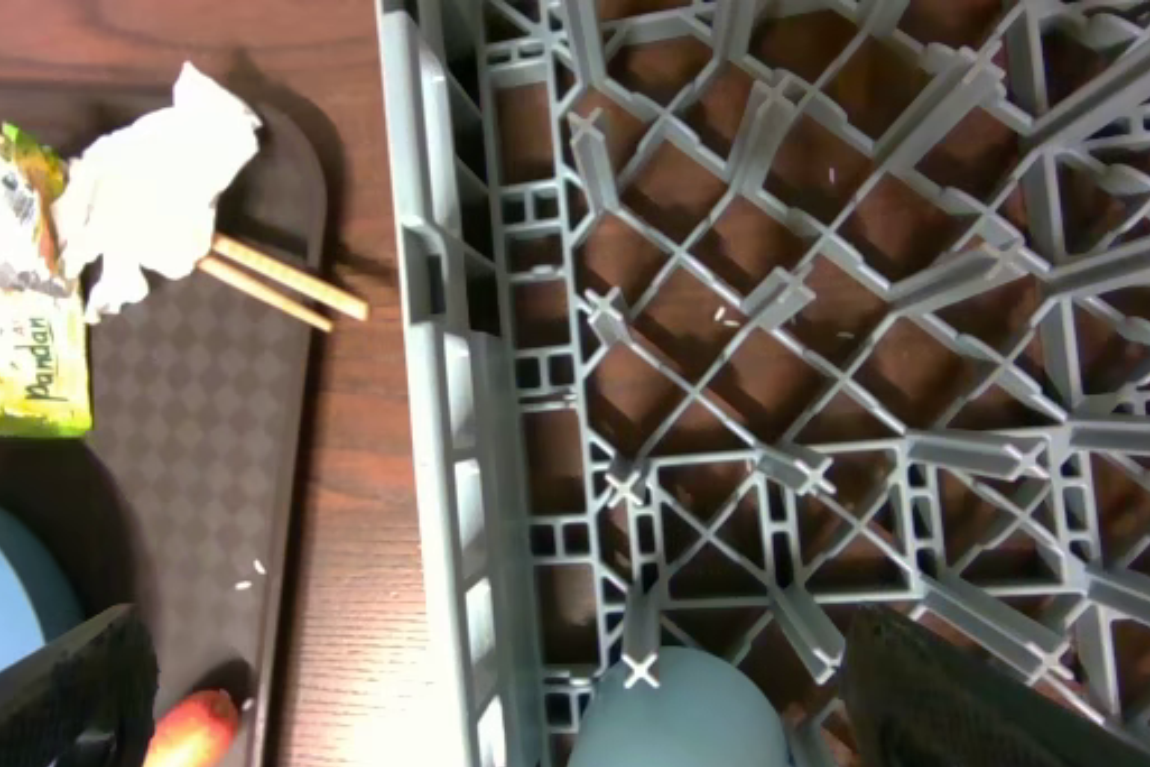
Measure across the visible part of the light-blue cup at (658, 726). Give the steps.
Physical size ~ 7.0 cm
Endpoints: (579, 726), (783, 726)
Size in pixels = 783 - 579 = 204 px
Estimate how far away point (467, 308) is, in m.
0.267
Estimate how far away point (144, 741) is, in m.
0.095
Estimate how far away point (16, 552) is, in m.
0.320
